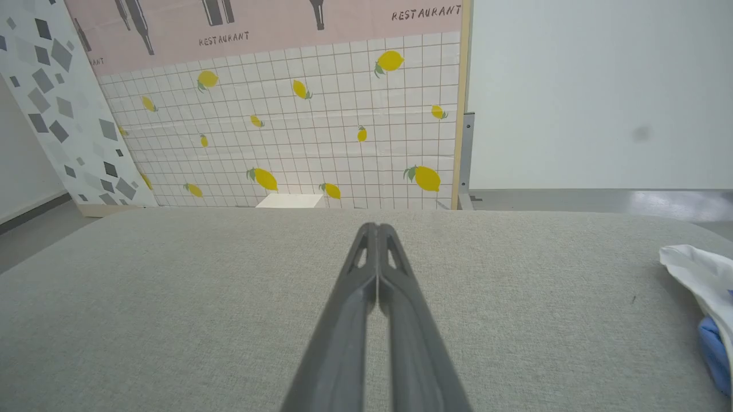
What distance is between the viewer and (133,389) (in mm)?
215

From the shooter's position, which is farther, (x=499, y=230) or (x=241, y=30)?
(x=241, y=30)

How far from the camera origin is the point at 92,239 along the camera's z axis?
439 mm

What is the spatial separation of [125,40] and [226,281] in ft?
3.341

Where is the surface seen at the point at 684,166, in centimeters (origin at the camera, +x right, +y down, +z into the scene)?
(103.2, -12.7, 86.9)

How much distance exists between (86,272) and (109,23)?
0.927 meters

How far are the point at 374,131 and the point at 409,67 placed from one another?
197mm

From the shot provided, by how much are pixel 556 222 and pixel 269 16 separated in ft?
2.729

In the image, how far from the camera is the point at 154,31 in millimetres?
823

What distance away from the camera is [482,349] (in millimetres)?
221

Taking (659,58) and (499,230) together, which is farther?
(659,58)

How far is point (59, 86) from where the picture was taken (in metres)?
0.982

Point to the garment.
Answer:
(701, 280)

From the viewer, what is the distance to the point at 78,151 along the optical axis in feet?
3.677

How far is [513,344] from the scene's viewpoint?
8.76 inches

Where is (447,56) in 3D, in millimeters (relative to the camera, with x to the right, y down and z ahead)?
(204, -377, 708)

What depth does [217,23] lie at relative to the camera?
78.1 centimetres
